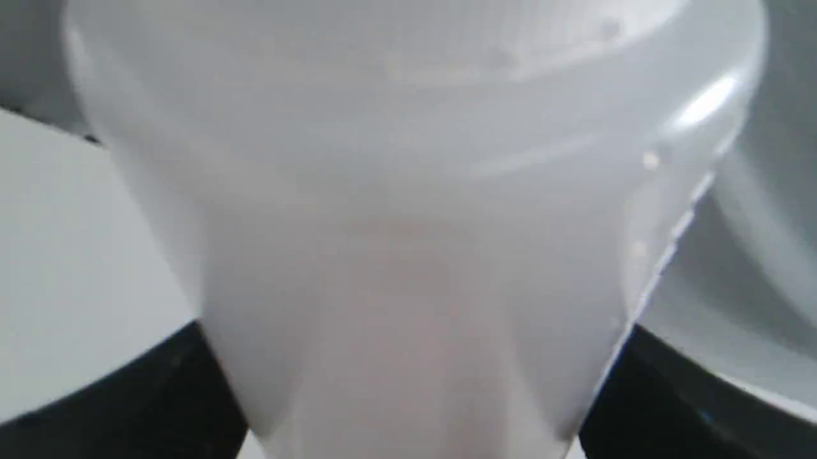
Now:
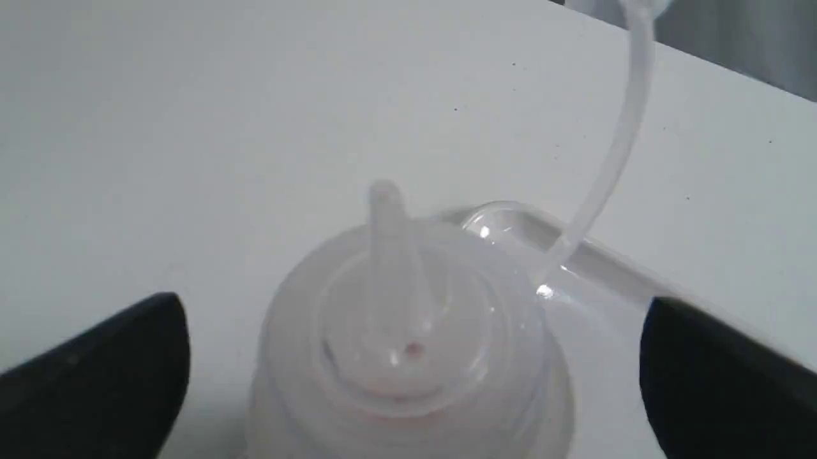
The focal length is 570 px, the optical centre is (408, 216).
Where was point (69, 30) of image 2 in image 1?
out of view
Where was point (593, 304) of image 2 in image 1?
out of view
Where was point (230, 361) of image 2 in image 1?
out of view
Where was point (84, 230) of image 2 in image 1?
out of view
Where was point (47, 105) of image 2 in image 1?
out of view
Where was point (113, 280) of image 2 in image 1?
out of view
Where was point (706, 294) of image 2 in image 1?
out of view
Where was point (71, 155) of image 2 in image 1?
out of view
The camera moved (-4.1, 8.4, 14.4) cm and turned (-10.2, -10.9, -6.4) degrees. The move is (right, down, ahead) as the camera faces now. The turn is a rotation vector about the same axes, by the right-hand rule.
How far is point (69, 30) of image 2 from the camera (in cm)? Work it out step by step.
Match in image 1: out of view, so can't triangulate
Estimated depth: about 43.9 cm
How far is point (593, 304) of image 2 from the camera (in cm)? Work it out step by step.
Match in image 1: out of view, so can't triangulate
Estimated depth: about 30.5 cm
